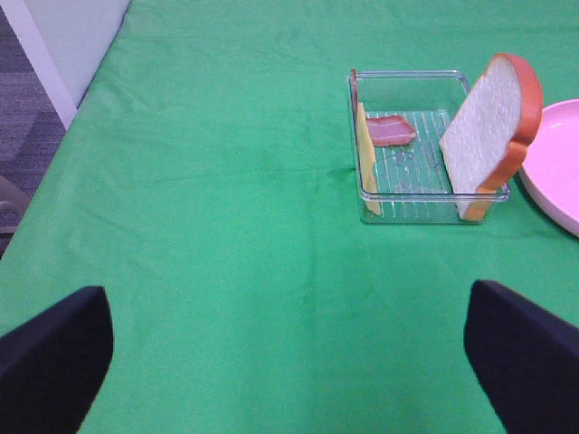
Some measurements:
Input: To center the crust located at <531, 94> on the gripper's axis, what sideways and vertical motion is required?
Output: 7.8 inches right, then 0.9 inches up
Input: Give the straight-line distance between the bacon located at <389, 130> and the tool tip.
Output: 16.9 inches
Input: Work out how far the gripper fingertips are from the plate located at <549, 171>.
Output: 17.6 inches
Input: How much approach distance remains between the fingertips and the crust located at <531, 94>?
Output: 10.2 inches
